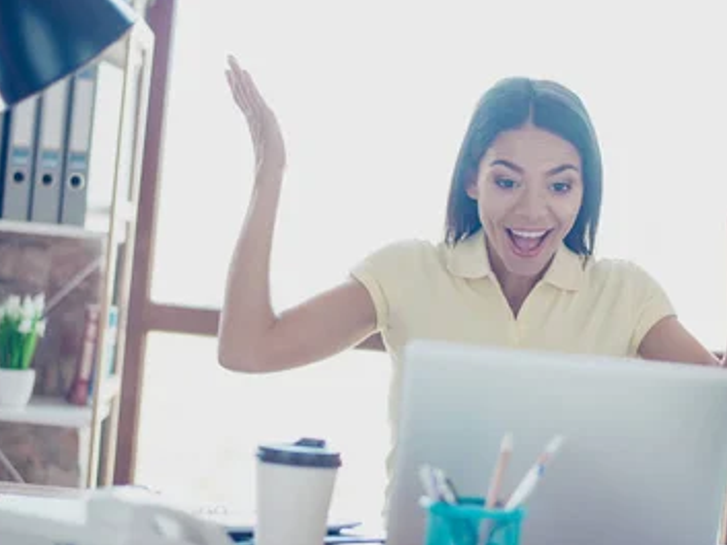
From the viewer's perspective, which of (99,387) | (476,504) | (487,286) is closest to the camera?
(476,504)

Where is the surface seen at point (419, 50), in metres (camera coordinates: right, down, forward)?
(0.14, -0.55, 3.23)

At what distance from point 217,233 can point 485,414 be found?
208 centimetres

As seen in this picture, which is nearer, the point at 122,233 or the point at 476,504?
the point at 476,504

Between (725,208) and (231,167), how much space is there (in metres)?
1.24

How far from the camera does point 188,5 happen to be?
3266 mm

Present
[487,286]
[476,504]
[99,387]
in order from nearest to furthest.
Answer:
[476,504] → [487,286] → [99,387]

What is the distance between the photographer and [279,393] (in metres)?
3.24

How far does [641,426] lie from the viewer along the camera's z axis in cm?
124

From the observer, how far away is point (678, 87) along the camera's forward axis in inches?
128

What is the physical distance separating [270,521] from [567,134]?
0.88 meters

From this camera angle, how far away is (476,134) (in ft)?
6.50

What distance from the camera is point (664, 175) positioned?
323 centimetres

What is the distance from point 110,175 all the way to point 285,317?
3.99 feet

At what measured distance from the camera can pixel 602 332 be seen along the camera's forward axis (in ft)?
6.53

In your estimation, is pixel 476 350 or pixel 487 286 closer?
pixel 476 350

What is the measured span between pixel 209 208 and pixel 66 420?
0.68m

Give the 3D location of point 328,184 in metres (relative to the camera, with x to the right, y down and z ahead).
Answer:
(-0.08, -0.22, 3.19)

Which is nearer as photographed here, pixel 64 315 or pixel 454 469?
pixel 454 469

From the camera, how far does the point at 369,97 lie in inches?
127

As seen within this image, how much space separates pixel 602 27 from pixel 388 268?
1.49 meters

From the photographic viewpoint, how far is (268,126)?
67.6 inches

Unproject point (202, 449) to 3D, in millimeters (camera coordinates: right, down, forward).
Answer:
(-398, 439, 3270)
